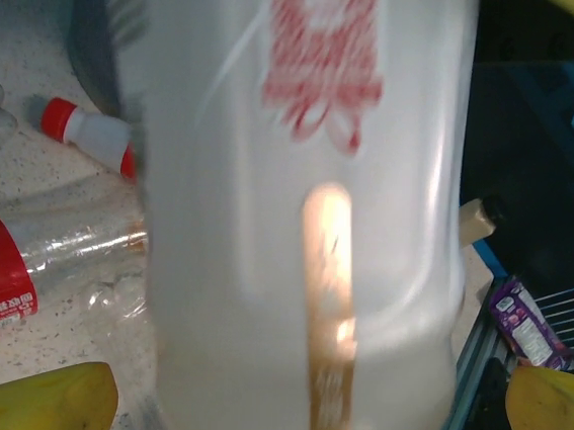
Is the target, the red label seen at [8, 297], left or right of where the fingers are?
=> left
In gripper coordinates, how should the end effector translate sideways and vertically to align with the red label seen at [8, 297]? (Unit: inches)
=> 6.3 in left, then 1.8 in down
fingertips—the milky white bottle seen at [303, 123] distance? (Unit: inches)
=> 2.5 in
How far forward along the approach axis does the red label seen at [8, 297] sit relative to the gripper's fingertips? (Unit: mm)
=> 99 mm
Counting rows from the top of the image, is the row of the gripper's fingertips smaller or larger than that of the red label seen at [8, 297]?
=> larger
